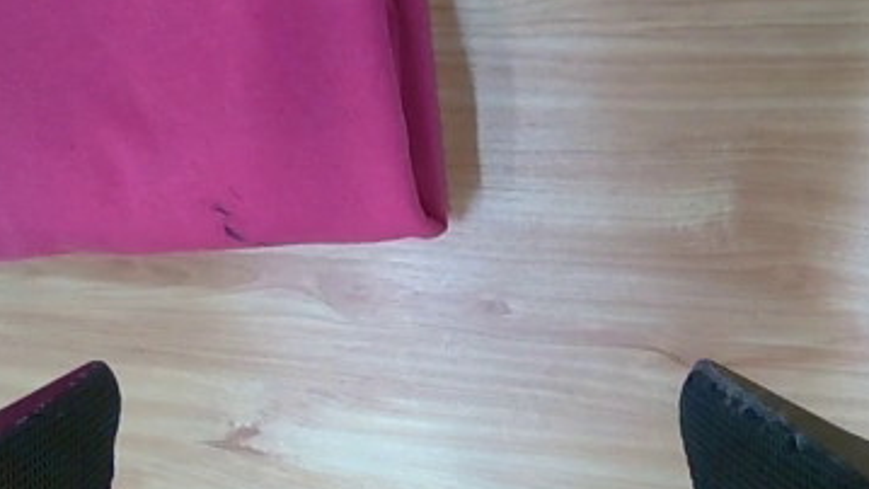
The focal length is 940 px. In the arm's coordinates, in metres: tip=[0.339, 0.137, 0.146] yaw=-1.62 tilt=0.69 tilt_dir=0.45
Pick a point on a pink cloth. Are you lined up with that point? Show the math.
Pink cloth: pixel (153, 44)
Spot straight below the gripper: (576, 215)
Error right in the picture ~ -0.120 m
Error up in the picture ~ 0.046 m
Picture right, in the arm's axes = (cos(yaw), sin(yaw)) = (cos(-1.62), sin(-1.62)) = (-0.049, -0.999)
Picture up, in the arm's axes = (-sin(yaw), cos(yaw)) = (0.999, -0.049)
Move = error right * picture right + error up * picture up = -0.120 * (-0.049, -0.999) + 0.046 * (0.999, -0.049) = (0.052, 0.118) m
Goal = tip + move = (0.339, 0.137) + (0.052, 0.118) = (0.391, 0.255) m
Length of the move = sqrt(0.052**2 + 0.118**2) = 0.129 m
Lined up (within 0.02 m)? 0.129 >= 0.02, so no
